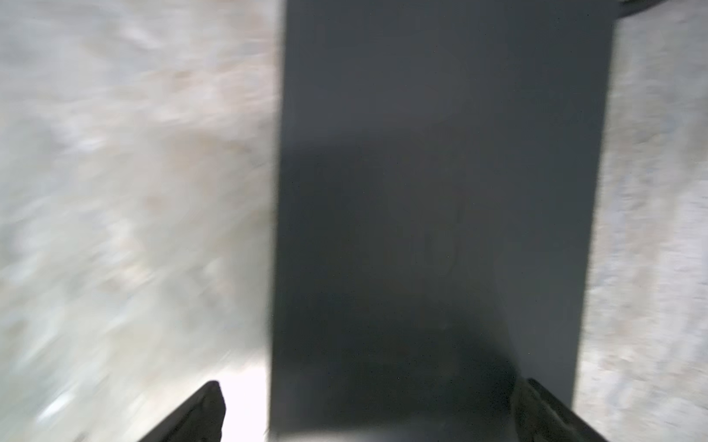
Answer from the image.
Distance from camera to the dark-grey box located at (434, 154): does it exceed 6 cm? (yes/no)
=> yes
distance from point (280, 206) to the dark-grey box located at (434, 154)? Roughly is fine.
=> approx. 6 cm
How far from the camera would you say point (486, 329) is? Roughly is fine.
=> approx. 12 cm
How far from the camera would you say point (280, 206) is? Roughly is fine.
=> approx. 12 cm
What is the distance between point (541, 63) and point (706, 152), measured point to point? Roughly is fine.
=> approx. 8 cm
